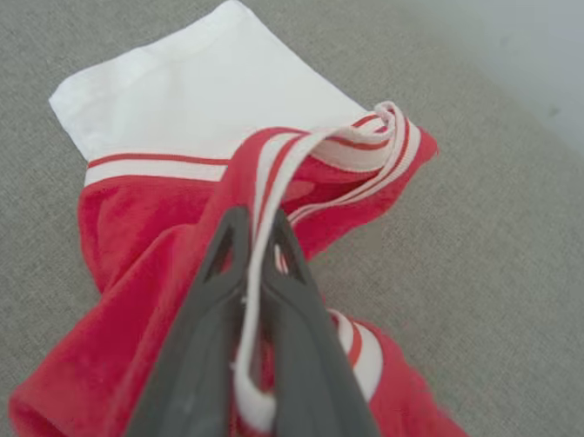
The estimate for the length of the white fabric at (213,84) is 134 millimeters.
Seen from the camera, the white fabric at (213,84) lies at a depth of 229 millimeters.
